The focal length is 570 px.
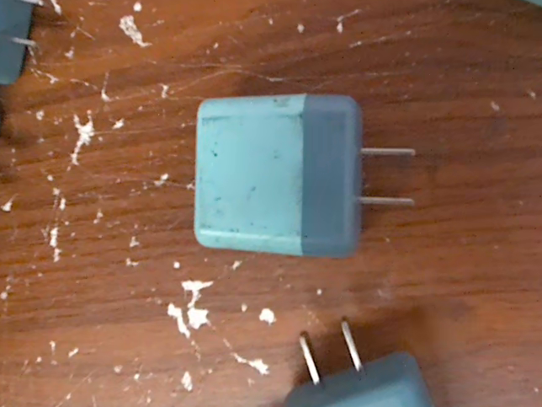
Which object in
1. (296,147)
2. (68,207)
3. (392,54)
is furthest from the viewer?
(68,207)

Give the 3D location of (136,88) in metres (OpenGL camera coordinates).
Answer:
(-0.047, 0.038, -0.194)

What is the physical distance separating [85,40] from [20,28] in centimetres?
2.3

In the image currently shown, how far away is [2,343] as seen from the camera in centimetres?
20.7

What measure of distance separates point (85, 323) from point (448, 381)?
0.121m

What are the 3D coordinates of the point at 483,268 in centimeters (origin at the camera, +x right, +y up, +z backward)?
(6.3, -1.7, -17.5)

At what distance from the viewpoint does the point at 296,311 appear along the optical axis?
0.187 metres

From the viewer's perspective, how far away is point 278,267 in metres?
0.187

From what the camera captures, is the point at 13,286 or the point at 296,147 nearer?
the point at 296,147

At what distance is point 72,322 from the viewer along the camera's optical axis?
20.2cm

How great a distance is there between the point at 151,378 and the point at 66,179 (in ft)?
0.235

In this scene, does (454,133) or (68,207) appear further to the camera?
(68,207)

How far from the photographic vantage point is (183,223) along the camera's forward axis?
0.633 ft

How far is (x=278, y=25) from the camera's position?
0.604ft

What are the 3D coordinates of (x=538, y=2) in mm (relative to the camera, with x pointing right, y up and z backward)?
(76, 54, -161)

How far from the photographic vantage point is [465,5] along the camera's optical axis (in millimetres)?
173

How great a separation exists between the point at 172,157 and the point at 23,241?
0.211ft

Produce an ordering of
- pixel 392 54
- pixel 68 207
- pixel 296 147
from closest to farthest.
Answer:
pixel 296 147
pixel 392 54
pixel 68 207

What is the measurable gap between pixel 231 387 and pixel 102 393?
0.153 ft

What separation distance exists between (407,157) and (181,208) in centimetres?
7.6

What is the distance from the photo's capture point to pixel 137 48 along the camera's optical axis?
194mm

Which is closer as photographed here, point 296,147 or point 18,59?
point 296,147

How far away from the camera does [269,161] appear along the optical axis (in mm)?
159
